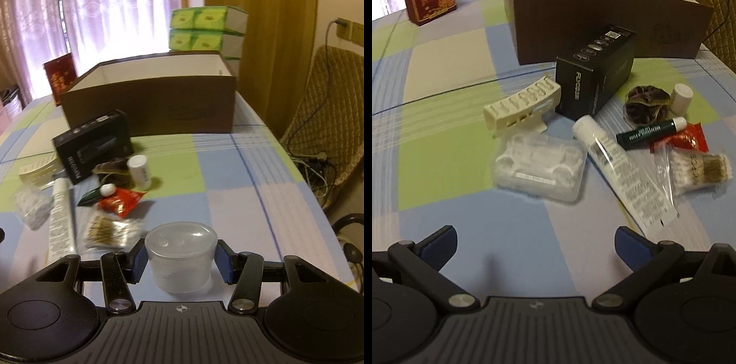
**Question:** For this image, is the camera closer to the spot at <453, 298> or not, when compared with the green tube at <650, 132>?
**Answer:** Yep

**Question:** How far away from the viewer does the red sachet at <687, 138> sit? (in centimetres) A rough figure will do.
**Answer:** About 26 cm

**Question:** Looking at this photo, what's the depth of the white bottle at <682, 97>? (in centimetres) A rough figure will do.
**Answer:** About 27 cm

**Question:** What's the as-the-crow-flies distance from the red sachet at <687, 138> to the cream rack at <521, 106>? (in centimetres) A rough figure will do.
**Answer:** About 19 cm

